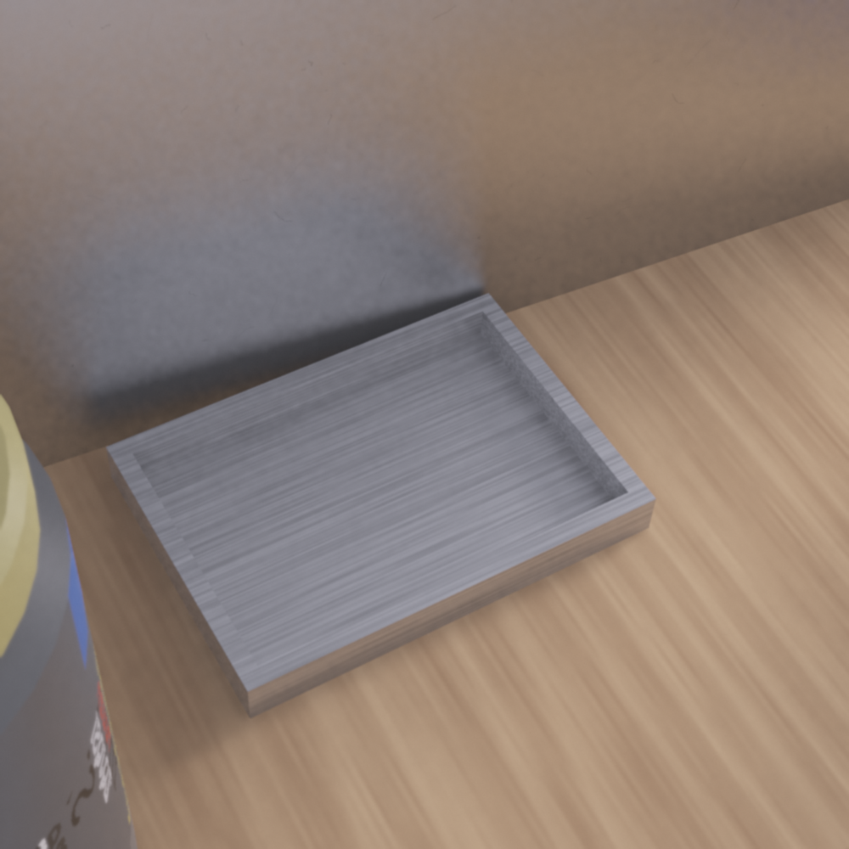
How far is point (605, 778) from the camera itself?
333 millimetres

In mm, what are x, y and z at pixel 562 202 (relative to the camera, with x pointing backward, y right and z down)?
(-391, 33, -53)

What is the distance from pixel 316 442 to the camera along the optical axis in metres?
0.381

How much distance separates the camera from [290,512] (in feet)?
1.207

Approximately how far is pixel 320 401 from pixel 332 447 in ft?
0.047

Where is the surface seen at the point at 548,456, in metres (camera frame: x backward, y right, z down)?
(-0.381, 0.029, 0.007)

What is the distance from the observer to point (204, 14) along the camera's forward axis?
30.3 centimetres

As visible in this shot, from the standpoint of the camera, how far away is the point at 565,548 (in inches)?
14.10

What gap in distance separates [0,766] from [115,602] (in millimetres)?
139

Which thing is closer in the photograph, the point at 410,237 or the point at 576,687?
the point at 576,687

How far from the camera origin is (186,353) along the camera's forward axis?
1.214 ft

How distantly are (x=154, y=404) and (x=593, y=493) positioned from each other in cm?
10.2

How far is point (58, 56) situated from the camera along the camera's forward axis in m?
0.296

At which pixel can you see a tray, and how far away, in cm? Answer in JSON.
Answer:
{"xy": [374, 498], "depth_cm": 37.1}

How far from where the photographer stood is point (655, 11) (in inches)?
14.04

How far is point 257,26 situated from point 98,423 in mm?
107

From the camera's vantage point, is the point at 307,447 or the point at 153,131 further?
the point at 307,447

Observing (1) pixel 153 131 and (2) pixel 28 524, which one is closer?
(2) pixel 28 524
